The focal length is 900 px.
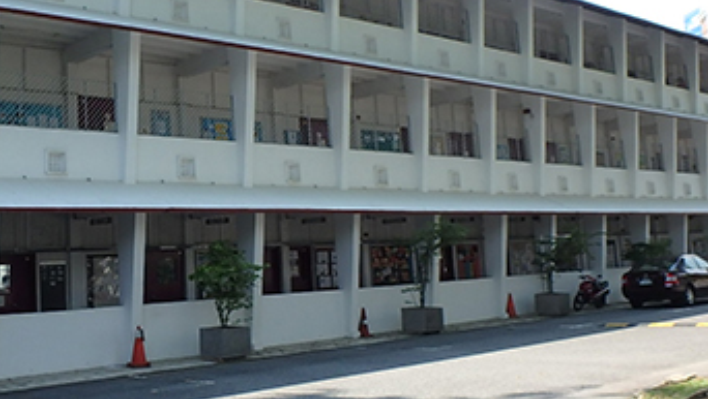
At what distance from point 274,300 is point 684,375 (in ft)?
29.6

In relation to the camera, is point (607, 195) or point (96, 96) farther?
point (607, 195)

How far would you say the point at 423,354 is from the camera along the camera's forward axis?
17162mm

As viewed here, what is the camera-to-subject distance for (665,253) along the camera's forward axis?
3153 cm

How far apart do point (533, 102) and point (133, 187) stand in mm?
15027

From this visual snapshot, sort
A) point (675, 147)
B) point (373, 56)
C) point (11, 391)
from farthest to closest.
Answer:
point (675, 147) > point (373, 56) > point (11, 391)

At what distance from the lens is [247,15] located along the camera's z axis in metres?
19.5

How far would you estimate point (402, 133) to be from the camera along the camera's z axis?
26.4 meters

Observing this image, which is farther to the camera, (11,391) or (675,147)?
(675,147)

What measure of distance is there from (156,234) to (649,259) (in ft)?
57.8

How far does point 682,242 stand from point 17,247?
25.6 metres

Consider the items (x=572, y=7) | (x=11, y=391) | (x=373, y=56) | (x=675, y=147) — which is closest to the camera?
(x=11, y=391)

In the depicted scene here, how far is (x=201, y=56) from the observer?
19.4 metres

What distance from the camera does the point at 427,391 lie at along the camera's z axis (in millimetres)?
12082

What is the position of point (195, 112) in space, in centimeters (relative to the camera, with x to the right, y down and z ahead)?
(-364, -200, 2044)

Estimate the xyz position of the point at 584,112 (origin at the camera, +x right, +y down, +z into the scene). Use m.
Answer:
(7.31, -2.85, 30.33)

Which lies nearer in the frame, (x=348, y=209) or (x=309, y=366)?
(x=309, y=366)

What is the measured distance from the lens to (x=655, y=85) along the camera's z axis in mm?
33979

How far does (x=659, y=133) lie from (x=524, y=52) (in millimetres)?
11272

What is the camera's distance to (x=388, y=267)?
27.2 meters

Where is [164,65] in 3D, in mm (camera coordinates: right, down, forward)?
(-4275, -3044, 19911)

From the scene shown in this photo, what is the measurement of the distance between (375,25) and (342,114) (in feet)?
9.21

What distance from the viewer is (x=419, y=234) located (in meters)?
22.8
